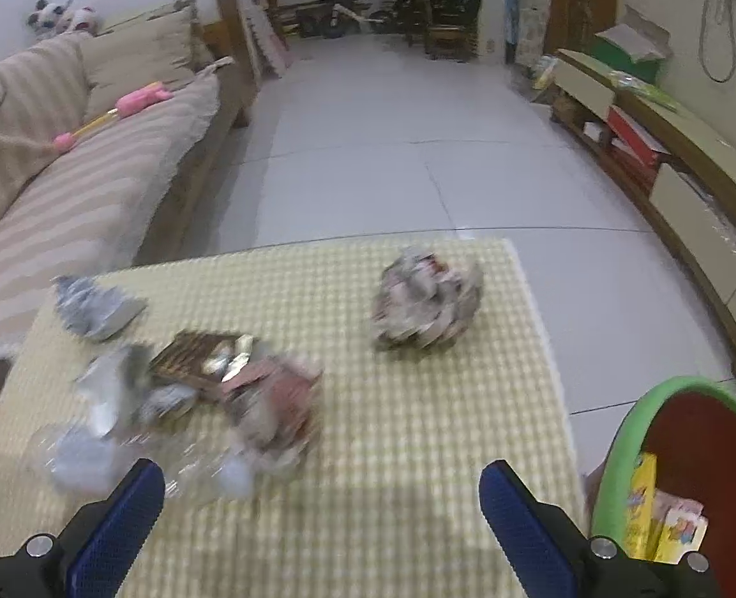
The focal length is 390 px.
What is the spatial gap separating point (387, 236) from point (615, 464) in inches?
36.83

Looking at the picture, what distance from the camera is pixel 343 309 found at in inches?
12.58

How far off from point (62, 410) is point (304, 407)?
0.788 ft

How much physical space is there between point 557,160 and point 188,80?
1447 mm

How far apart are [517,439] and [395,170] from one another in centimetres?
122.6

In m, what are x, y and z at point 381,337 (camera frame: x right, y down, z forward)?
(0.010, 0.028, 0.279)

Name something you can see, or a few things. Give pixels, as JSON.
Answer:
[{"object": "red bin", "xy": [705, 501]}]

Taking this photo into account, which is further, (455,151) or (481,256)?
(455,151)

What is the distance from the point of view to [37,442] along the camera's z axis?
185 mm

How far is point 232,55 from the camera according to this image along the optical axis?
5.046 feet

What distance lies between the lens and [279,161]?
4.743 feet

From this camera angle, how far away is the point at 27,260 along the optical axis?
530 mm

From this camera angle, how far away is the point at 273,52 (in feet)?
7.709

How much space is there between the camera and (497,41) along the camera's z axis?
94.91 inches

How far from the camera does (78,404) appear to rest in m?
0.265

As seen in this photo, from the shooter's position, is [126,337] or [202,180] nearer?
[126,337]

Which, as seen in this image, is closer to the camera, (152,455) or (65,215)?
(152,455)

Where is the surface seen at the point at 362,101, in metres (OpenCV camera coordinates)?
(-0.001, -1.032, 1.866)
